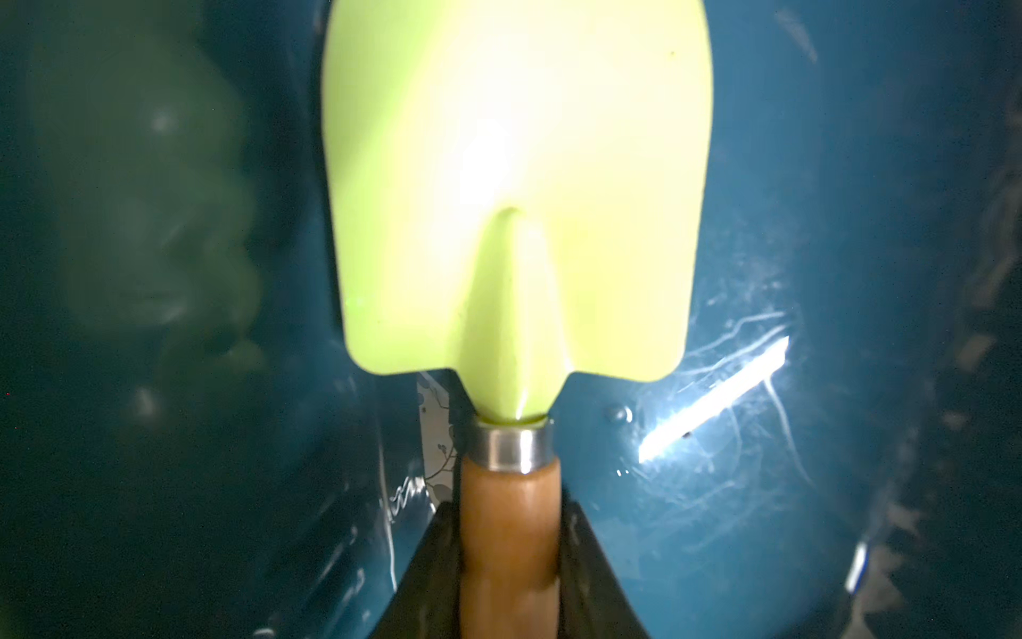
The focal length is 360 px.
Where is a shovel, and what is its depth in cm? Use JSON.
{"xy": [514, 194], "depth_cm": 6.6}
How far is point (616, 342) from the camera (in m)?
0.07
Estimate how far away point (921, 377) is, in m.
0.08
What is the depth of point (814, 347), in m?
0.08
